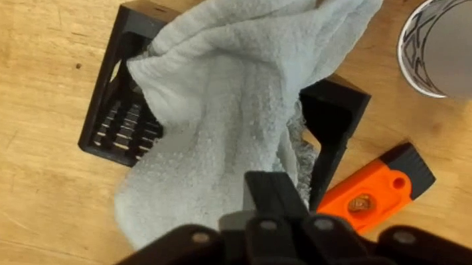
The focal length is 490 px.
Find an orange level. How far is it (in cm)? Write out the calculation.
Position in the image: (386, 185)
Endpoints: (359, 169), (390, 215)
Apparent span = √((390 - 359)² + (215 - 169)²) = 55 px
Actual span ≈ 4.5 cm
Distance from the camera = focal length × actual span / apparent span = 490 × 4.5 / 55 = 40.1 cm
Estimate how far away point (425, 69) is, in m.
0.343
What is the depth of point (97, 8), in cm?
36.4
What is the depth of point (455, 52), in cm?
30.6
